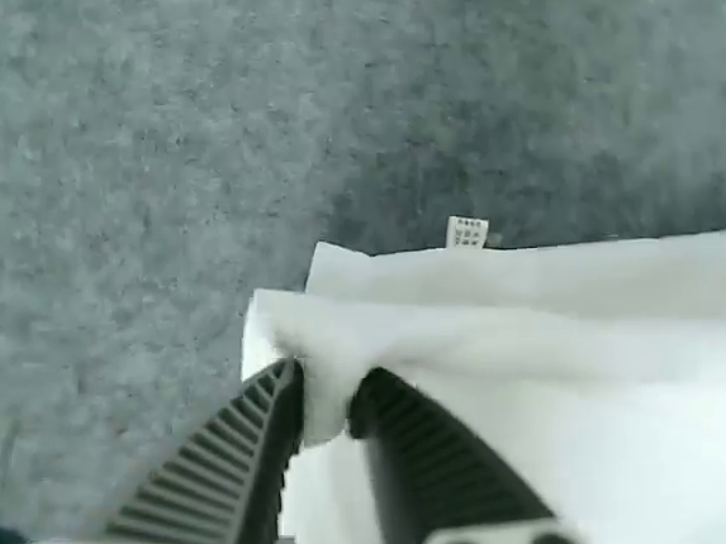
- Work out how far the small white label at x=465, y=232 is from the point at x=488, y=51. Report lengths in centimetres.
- Around 6.7 centimetres.
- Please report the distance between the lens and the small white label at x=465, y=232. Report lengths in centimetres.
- Depth: 21.6 centimetres.
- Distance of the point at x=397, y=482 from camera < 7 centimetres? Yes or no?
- No.
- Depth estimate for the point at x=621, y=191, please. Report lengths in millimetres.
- About 223 millimetres.
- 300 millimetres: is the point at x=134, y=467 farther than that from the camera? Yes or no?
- No.
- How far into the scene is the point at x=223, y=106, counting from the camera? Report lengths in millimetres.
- Estimated at 205 millimetres.
